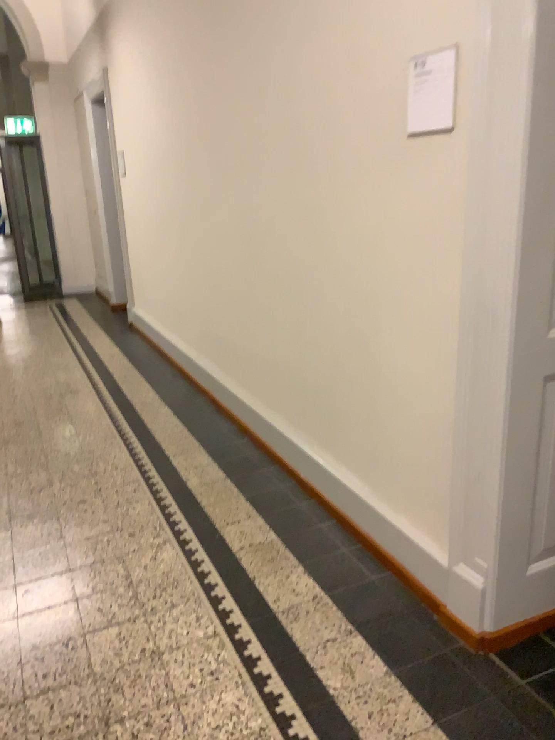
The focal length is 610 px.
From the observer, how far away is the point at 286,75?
8.52 feet

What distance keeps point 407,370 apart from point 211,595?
1.06m

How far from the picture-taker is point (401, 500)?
2.22 m

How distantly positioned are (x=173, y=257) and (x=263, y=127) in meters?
1.96

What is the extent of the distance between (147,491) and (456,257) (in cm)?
193

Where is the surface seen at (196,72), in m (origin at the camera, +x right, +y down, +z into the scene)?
(-0.47, -1.72, 3.64)

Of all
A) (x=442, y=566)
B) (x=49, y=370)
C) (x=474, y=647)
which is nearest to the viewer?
(x=474, y=647)

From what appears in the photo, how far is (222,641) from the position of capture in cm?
198

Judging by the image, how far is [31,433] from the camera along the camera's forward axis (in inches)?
145

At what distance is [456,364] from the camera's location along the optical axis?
175 centimetres

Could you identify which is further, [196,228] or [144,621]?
[196,228]

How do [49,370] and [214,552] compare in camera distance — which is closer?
[214,552]

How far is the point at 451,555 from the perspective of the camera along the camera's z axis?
6.35ft

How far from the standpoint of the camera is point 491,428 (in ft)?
5.72

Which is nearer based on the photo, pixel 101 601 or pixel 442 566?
pixel 442 566

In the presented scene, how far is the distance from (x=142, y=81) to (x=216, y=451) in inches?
122

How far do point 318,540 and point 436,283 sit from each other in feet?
3.94

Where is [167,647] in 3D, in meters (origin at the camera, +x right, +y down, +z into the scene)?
(-0.35, 0.91, 1.96)

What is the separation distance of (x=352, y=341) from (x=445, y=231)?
68 centimetres

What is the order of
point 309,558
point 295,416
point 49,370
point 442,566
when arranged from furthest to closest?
point 49,370
point 295,416
point 309,558
point 442,566

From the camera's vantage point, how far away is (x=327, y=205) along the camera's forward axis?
96.1 inches

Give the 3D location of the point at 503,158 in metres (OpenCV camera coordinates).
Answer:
(0.57, -0.51, 1.53)

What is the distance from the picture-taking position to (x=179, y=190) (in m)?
4.38
